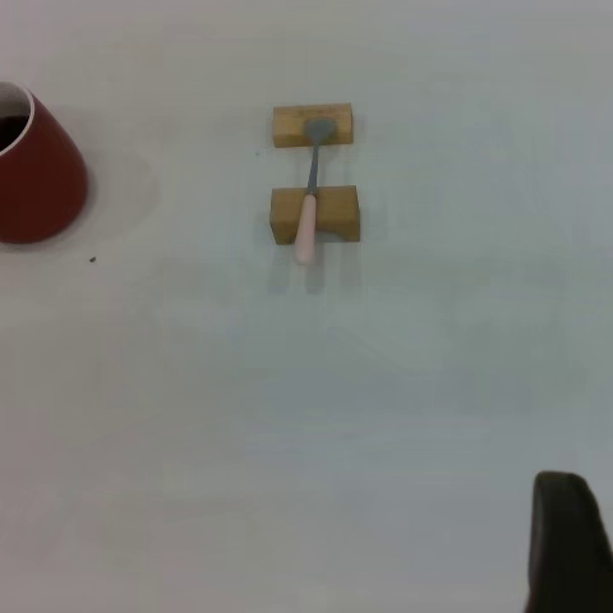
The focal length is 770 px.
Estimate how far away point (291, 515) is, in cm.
46.3
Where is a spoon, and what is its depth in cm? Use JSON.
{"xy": [309, 211], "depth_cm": 53.8}
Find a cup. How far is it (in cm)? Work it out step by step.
Location: (32, 166)
Edges: (44, 105), (44, 240)
Apparent size = 240 - 105 = 135 px
Actual size ≈ 9.4 cm
Depth = focal length * actual size / apparent size = 770 * 9.4 / 135 = 53.6 cm
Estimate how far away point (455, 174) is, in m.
0.587
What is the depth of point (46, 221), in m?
0.554
